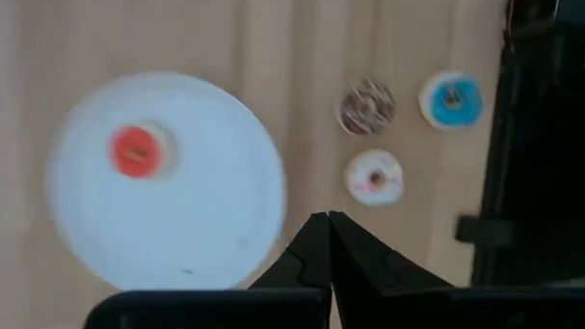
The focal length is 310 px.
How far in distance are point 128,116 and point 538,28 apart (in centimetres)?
33.0

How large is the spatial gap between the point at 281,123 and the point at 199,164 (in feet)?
0.26

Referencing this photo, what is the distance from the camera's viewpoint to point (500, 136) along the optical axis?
283 millimetres

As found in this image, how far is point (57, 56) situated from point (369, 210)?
302 mm

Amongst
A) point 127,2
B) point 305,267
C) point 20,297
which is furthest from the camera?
point 20,297

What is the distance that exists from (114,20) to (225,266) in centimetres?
22.9

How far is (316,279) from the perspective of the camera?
0.06 metres

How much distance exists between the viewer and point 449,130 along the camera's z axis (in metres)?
0.28

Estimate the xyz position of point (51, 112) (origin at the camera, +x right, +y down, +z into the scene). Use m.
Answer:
(-0.208, -0.045, 0.268)

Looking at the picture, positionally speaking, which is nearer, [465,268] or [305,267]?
[305,267]

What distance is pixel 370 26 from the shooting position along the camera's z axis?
10.45 inches

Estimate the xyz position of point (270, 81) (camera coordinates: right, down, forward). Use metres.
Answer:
(-0.019, -0.071, 0.269)

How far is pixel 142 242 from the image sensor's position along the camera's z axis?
27.9cm

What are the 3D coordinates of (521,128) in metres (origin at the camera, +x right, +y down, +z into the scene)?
(0.209, -0.033, 0.280)

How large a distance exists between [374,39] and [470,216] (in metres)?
0.19

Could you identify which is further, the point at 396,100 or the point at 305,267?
the point at 396,100

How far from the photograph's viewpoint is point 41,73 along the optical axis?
26.3 centimetres

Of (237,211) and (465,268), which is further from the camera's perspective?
(465,268)

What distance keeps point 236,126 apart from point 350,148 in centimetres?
10.2

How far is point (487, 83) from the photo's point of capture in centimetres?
27.6

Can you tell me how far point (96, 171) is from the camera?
10.66 inches

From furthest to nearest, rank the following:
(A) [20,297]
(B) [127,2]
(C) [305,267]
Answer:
1. (A) [20,297]
2. (B) [127,2]
3. (C) [305,267]

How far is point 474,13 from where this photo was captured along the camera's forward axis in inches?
10.46
